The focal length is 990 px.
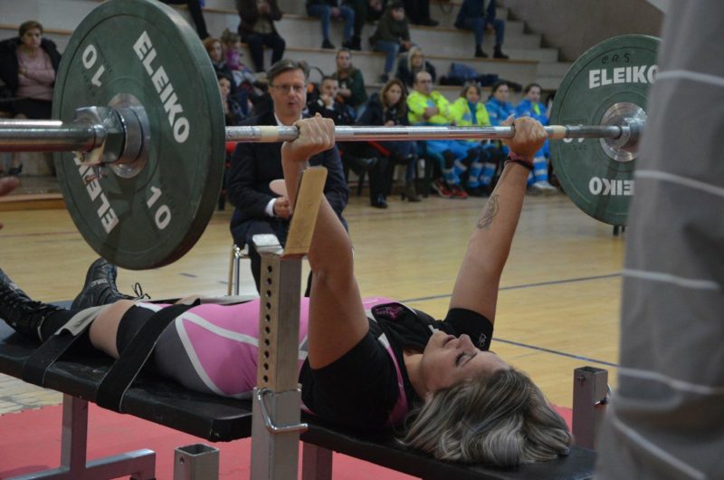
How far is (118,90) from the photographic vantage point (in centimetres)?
190

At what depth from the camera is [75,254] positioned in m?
6.31

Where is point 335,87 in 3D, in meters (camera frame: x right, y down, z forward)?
(-0.25, -1.42, 9.23)

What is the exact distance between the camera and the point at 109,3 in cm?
189

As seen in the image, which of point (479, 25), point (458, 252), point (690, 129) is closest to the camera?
point (690, 129)

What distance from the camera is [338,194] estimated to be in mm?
4336

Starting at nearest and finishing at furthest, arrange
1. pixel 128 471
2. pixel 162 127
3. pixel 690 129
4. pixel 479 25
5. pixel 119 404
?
pixel 690 129, pixel 162 127, pixel 119 404, pixel 128 471, pixel 479 25

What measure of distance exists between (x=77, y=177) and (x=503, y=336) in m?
2.67

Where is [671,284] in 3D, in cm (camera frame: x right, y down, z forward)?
(18, 3, 58)

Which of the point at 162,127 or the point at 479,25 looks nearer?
the point at 162,127

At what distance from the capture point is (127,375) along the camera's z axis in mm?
2223

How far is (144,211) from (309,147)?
33 centimetres

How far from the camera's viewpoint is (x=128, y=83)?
73.8 inches

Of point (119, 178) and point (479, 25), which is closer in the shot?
point (119, 178)

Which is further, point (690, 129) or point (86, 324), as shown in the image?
point (86, 324)

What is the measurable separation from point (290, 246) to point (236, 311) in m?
0.66

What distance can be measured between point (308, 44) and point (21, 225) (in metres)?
5.08

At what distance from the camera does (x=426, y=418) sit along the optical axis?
1.99m

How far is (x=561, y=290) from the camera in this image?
560 centimetres

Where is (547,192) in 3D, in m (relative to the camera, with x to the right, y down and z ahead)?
(2.25, -0.58, 12.06)

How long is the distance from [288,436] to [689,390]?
4.41 ft

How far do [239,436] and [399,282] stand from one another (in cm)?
366

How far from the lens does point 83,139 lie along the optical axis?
1800 mm
